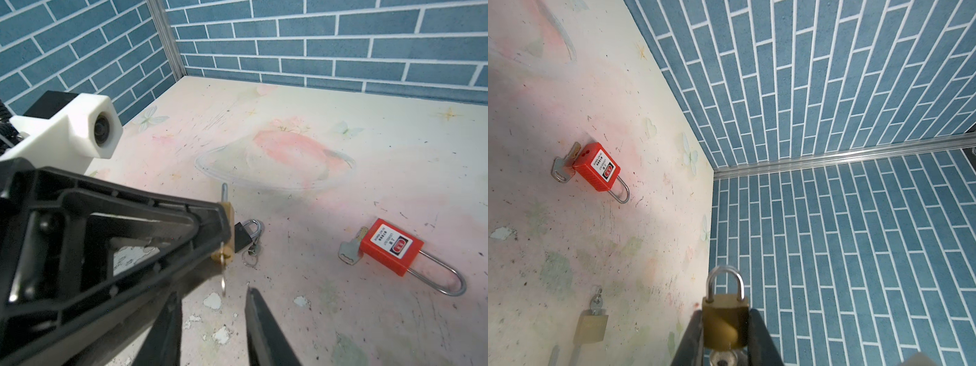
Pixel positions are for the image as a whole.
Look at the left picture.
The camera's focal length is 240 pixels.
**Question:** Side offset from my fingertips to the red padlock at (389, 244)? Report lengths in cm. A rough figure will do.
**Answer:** right 20 centimeters

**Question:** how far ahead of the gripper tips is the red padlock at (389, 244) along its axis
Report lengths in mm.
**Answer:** 131 millimeters

